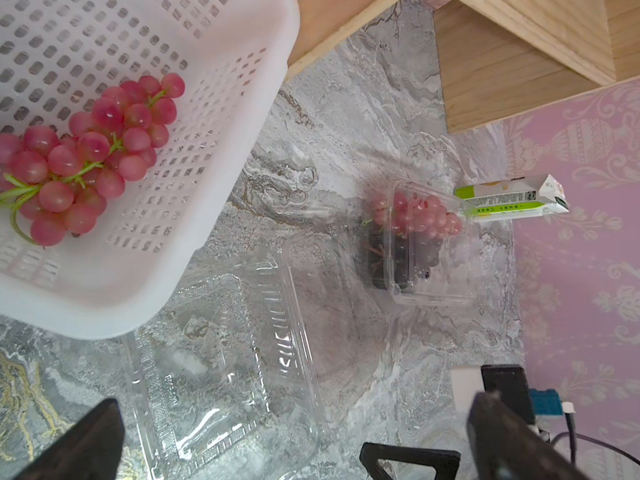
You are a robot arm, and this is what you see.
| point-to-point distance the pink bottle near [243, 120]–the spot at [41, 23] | not in view |
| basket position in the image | [278, 12] |
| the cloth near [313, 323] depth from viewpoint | no cloth in view |
